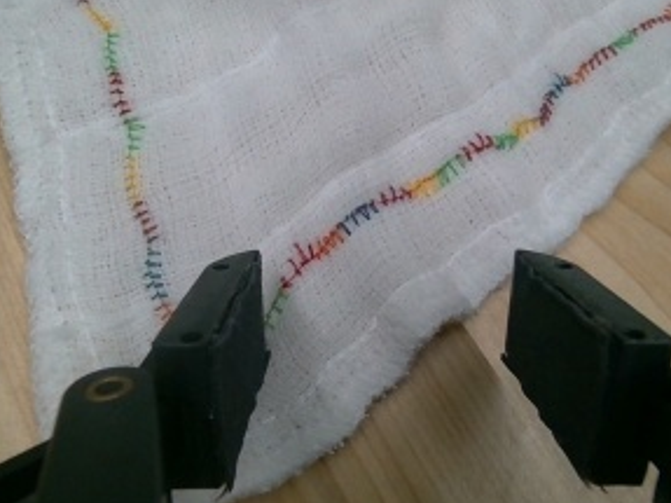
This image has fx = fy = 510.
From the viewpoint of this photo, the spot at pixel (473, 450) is 4.1 inches away.
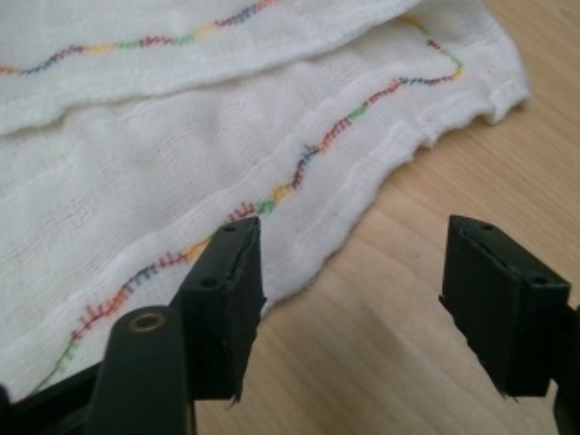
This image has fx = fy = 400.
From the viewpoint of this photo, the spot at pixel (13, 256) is 5.1 inches away.
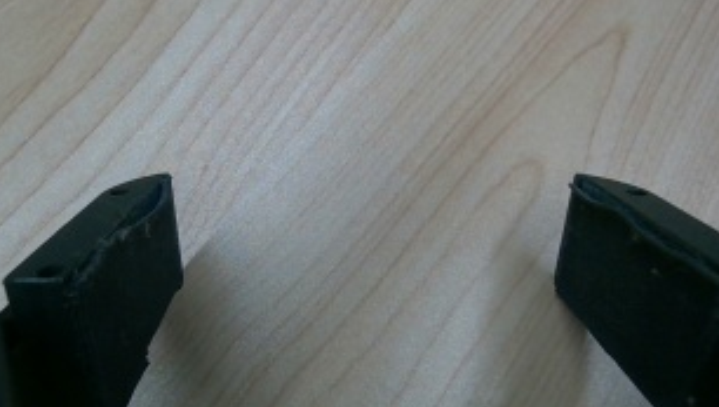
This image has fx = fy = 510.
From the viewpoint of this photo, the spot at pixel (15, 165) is 4.3 inches away.
